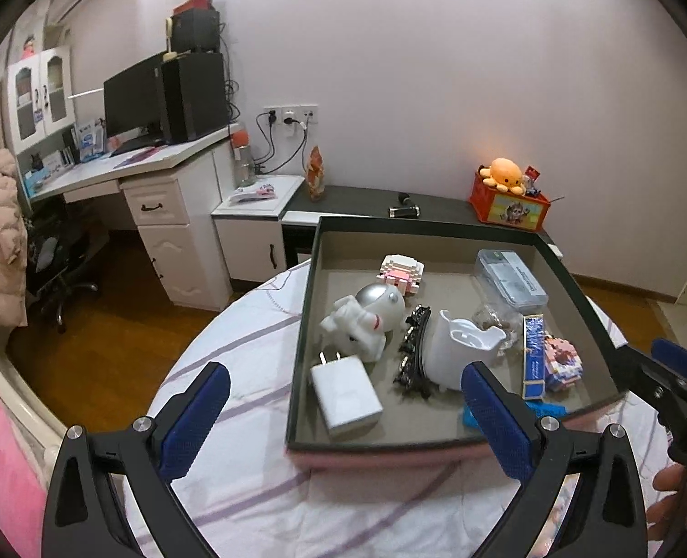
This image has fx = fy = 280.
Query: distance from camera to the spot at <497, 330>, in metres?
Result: Approximately 0.183 m.
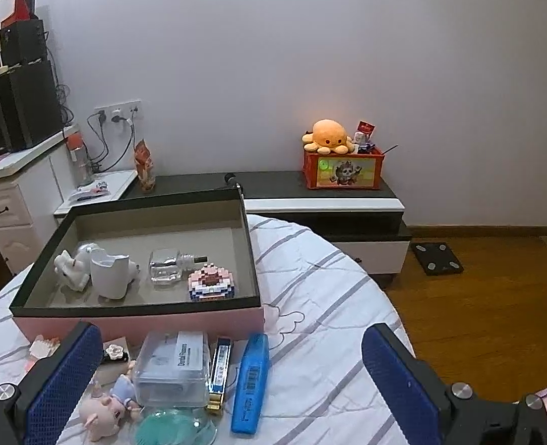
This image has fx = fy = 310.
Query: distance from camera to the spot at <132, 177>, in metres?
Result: Approximately 1.346 m.
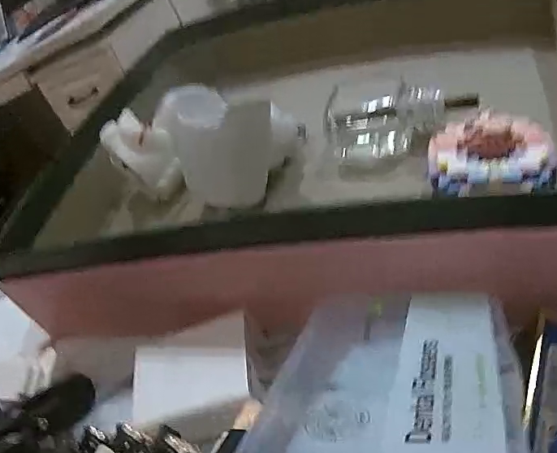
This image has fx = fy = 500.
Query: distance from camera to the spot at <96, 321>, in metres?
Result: Approximately 0.224 m.
